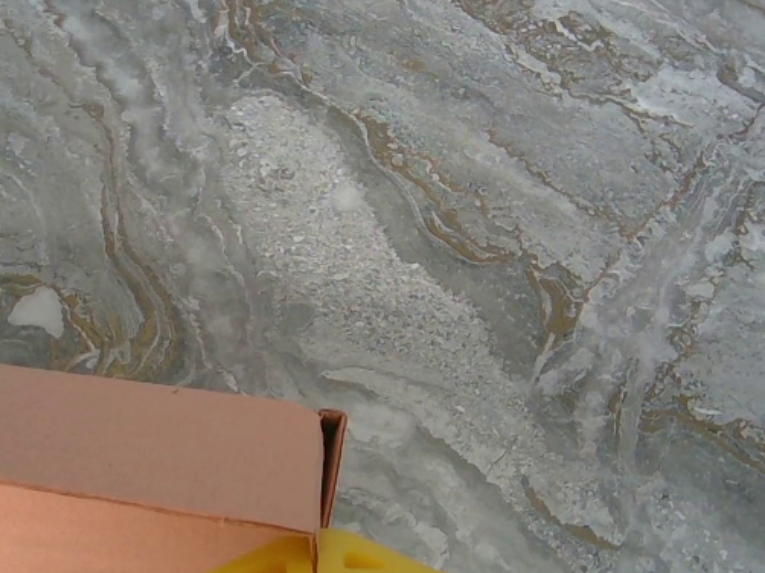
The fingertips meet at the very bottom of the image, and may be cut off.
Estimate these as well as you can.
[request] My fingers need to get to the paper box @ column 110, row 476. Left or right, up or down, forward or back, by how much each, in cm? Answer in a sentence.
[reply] It's 2.8 centimetres to the left, 2.0 centimetres up and 0.3 centimetres back.
